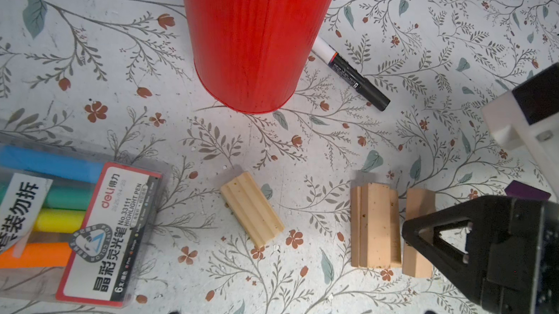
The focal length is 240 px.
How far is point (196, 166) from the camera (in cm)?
21.7
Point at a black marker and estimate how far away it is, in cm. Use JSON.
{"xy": [351, 73], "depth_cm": 27.1}
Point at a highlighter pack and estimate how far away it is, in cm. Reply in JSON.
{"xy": [51, 226], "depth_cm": 16.5}
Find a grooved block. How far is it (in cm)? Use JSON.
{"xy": [252, 210], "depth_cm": 20.9}
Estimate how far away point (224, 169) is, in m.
0.224
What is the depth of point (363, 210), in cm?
23.5
